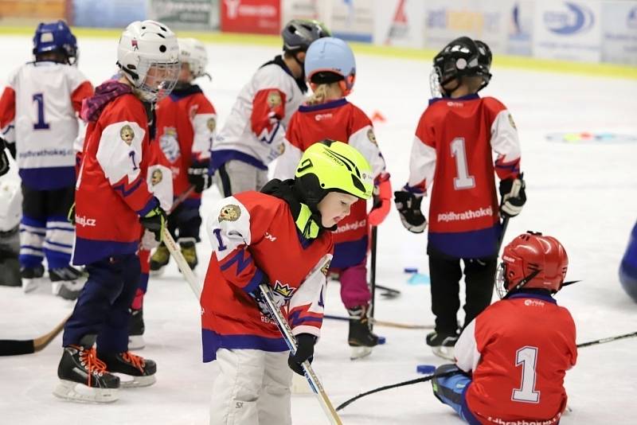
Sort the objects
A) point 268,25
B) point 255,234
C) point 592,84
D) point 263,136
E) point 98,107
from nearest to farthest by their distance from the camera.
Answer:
point 255,234 → point 98,107 → point 263,136 → point 592,84 → point 268,25

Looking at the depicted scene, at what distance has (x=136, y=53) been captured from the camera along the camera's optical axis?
7.57m

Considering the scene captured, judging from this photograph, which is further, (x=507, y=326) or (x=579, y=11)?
(x=579, y=11)

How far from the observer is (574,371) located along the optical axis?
8.52 meters

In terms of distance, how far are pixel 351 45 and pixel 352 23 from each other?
458mm

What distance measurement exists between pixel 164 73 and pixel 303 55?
2.36m

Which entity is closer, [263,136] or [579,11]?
[263,136]

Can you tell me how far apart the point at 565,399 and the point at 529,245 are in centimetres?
52

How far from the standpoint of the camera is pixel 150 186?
26.8ft

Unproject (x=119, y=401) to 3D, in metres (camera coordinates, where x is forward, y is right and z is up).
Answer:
(7.72, -0.73, -0.69)

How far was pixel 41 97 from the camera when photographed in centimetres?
1042

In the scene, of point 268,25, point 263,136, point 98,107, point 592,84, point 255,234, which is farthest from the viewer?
point 268,25

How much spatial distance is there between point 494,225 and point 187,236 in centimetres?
311

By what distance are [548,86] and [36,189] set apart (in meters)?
16.4

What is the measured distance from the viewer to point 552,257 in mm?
6613

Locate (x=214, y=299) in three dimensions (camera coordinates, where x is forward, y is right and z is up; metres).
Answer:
(5.95, -0.29, -0.24)

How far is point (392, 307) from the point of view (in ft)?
34.3

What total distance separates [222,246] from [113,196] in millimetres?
1917

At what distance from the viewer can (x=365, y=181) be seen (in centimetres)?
562

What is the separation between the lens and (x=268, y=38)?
109 ft

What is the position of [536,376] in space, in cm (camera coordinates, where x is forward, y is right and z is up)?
(655, 67, -51)

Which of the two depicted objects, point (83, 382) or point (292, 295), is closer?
point (292, 295)

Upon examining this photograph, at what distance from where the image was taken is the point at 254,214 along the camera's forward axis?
5.70 meters
